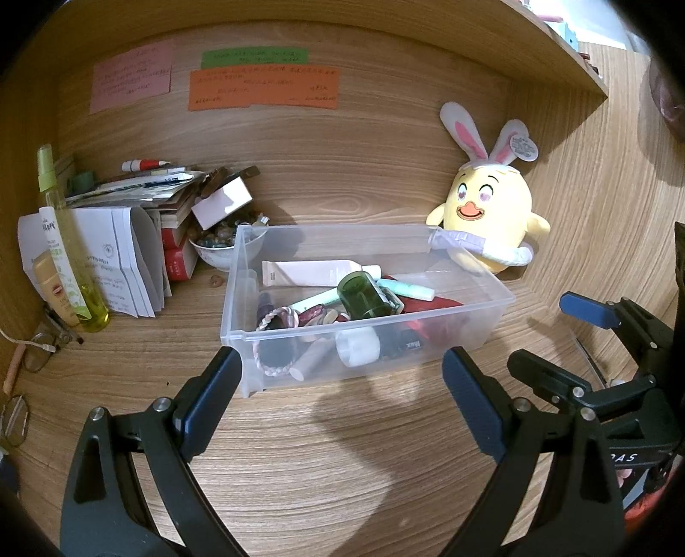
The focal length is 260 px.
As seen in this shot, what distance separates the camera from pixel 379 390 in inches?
8.39

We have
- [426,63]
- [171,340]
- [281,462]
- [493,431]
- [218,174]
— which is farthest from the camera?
[426,63]

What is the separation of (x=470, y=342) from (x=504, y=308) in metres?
0.05

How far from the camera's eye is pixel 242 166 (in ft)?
1.07

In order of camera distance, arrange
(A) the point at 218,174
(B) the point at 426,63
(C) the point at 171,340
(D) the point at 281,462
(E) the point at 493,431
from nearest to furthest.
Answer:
(E) the point at 493,431 < (D) the point at 281,462 < (C) the point at 171,340 < (A) the point at 218,174 < (B) the point at 426,63

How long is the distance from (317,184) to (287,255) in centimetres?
13.7

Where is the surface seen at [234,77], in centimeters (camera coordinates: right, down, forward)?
(-14.3, -26.5, 25.2)

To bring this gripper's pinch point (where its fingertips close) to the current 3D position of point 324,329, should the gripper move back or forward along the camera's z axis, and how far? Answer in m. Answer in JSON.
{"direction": "forward", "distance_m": 0.036}

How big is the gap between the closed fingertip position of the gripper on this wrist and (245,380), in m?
0.10

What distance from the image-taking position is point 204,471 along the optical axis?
131 millimetres

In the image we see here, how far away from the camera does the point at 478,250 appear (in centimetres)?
31.5

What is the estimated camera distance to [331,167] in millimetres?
366

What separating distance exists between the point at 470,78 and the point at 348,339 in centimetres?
45.6

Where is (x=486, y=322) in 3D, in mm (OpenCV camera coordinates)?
(140, 44, 225)

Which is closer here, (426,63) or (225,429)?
(225,429)

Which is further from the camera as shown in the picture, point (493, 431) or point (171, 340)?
point (171, 340)

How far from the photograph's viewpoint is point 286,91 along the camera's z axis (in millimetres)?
284

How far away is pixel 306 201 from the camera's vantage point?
385 millimetres

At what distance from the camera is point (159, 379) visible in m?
0.18

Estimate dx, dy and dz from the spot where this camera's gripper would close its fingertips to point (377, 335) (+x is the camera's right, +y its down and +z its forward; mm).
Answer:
(25, 7, 55)

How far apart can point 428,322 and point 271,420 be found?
5.70 inches

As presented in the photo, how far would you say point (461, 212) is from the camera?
0.35 metres

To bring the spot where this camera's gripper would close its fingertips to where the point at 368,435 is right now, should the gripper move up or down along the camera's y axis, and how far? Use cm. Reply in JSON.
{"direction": "down", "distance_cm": 8.7}

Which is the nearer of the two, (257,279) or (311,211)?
(257,279)

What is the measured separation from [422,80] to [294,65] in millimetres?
195

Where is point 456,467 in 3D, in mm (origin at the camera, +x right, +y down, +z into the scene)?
(88, 148, 150)

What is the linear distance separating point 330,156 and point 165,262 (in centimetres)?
26.7
